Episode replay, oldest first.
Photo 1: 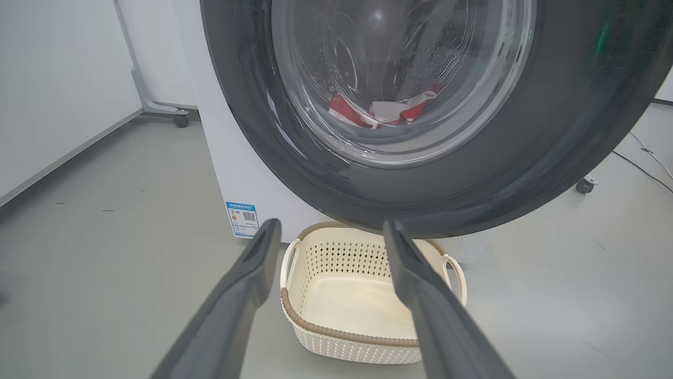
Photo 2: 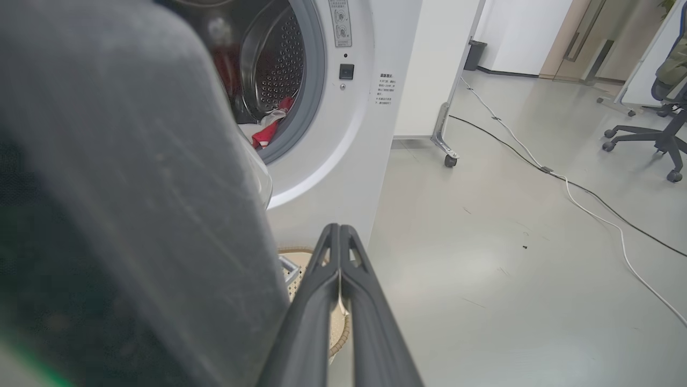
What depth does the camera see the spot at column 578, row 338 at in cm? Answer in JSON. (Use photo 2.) {"estimate_cm": 61.5}
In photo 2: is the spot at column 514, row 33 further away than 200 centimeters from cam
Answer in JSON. {"estimate": true}
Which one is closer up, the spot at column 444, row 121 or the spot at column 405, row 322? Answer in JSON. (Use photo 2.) {"estimate": "spot at column 405, row 322"}
